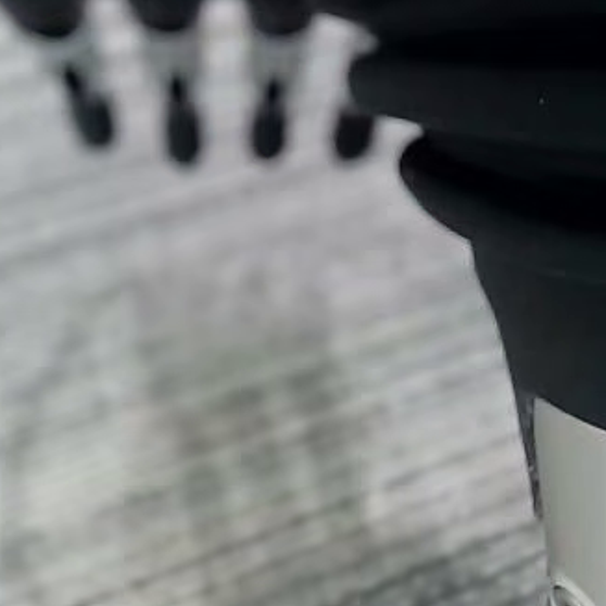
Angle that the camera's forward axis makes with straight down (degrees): 27
